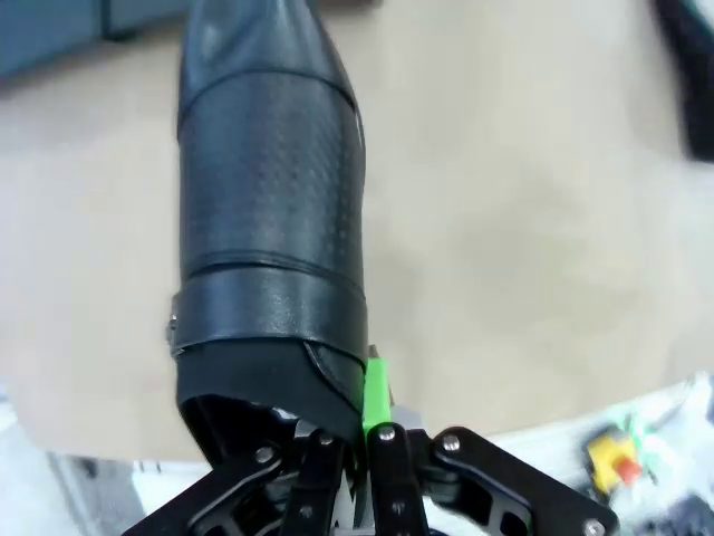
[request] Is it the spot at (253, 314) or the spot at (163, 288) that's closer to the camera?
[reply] the spot at (253, 314)
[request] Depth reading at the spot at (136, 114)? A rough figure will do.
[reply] 12 in
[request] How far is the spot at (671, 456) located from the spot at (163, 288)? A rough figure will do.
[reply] 31 in
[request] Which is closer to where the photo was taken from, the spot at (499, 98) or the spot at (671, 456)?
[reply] the spot at (499, 98)
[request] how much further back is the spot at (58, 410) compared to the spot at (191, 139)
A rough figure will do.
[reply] 9 in
